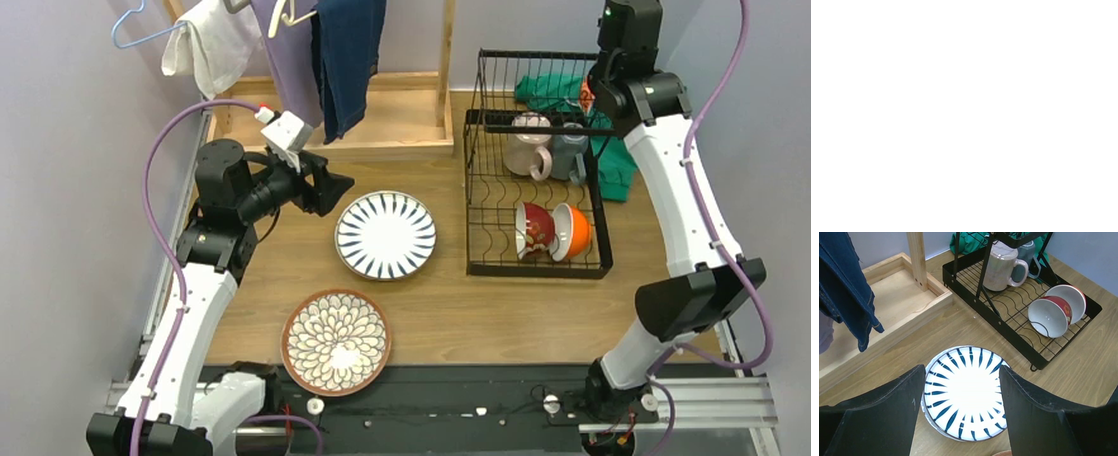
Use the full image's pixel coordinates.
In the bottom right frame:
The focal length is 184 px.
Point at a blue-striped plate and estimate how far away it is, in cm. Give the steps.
Location: (966, 393)
Edges: (963, 440), (966, 346)
Apparent size = sqrt((966 - 963)**2 + (440 - 346)**2) = 94 px
Actual size ~ 20.1 cm
Distance = focal length * actual size / apparent size = 184 * 20.1 / 94 = 39.3 cm
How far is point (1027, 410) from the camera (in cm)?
7.9
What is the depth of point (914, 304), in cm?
53.6
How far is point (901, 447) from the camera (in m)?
0.10
